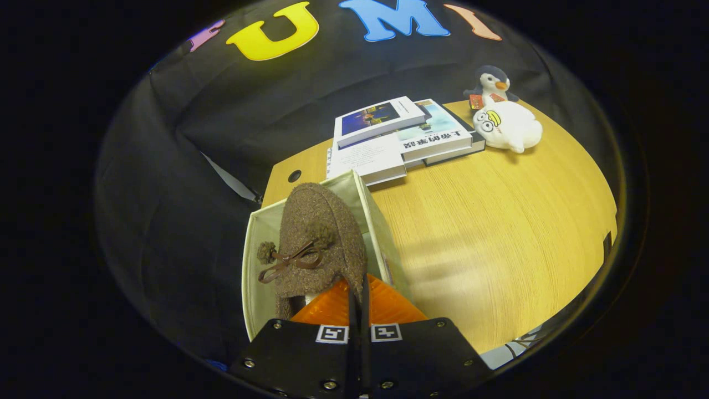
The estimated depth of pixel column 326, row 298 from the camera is 9.9 centimetres.
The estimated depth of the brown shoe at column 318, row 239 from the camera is 13.5 centimetres.
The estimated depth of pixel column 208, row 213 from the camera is 61.1 centimetres.
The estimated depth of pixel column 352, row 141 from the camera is 43.6 centimetres.
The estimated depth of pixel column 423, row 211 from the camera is 34.1 centimetres.
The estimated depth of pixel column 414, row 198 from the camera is 36.5 centimetres.
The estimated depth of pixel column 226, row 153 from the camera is 71.4 centimetres.
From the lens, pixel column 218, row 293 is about 45.9 centimetres away.
